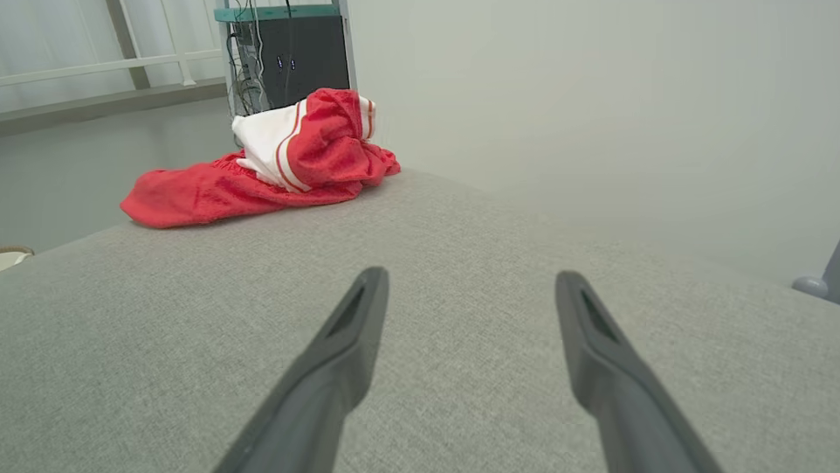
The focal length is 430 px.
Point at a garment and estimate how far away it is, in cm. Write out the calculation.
Position in the image: (306, 163)
Edges: (127, 213), (372, 131)
Span in pixels = sqrt((372 - 127)^2 + (213 - 131)^2) = 258 px
Real span: about 25.7 cm
Distance from the camera = focal length * real span / span in pixels = 430 * 25.7 / 258 = 42.8 cm
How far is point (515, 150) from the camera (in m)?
0.799
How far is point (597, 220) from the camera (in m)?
0.736
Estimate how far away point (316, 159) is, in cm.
41.4
